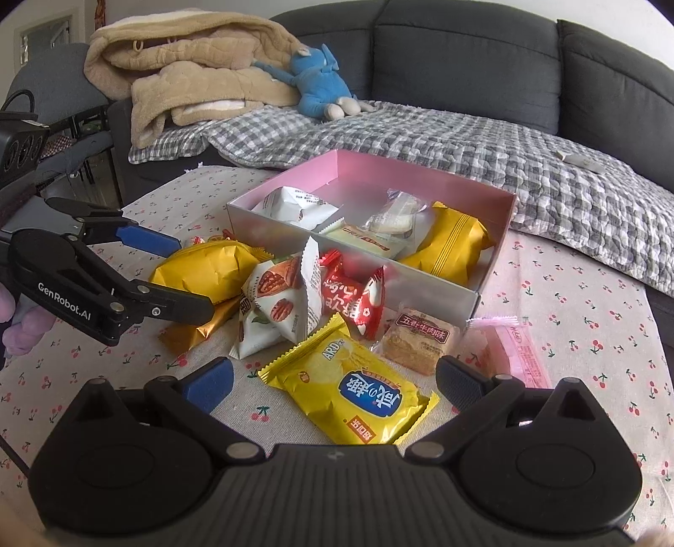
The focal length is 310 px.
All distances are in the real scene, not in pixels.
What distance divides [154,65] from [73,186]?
188.7 centimetres

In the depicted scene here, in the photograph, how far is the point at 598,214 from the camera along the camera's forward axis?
27.4cm

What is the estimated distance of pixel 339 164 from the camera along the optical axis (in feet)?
1.368

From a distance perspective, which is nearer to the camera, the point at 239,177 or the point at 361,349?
the point at 361,349

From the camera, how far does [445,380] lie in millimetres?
114

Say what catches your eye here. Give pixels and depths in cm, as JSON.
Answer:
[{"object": "desk", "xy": [590, 294], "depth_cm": 24.0}, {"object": "walnut packet", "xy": [277, 303], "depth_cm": 18.2}, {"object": "yellow chip packet", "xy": [358, 391], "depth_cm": 15.9}]

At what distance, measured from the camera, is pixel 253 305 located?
7.66 inches

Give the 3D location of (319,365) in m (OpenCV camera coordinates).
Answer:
(-0.008, 0.044, 0.171)

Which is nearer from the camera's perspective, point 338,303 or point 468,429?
point 468,429

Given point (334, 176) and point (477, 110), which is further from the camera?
point (477, 110)

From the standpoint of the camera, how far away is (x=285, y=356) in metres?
0.183

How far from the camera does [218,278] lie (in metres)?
0.219

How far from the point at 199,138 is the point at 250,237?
466 mm

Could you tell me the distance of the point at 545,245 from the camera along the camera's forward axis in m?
0.308

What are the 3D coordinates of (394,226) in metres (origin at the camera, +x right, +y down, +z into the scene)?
(0.055, -0.054, 0.276)

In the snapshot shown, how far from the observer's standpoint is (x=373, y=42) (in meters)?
0.749

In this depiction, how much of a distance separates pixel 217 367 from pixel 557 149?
65.9 centimetres

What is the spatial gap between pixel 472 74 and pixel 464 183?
58.0cm
